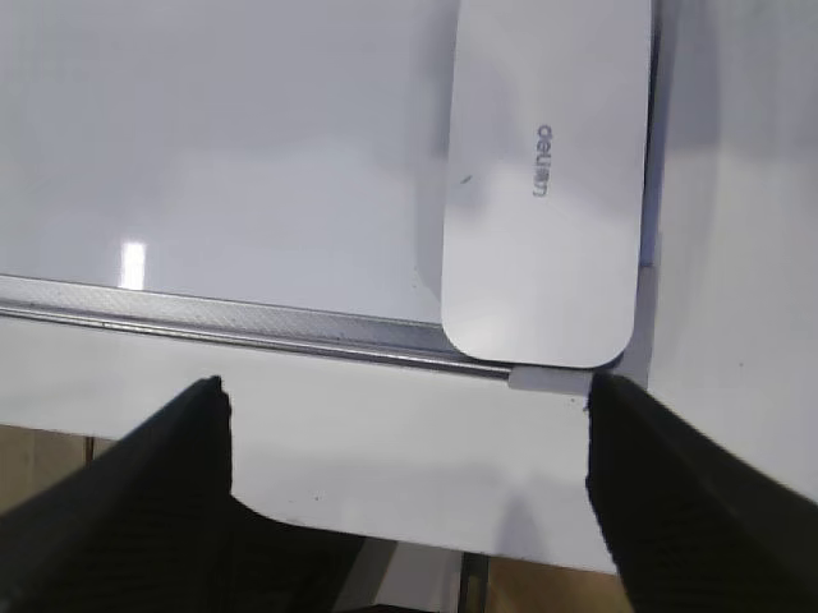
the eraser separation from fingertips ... 4.5 inches
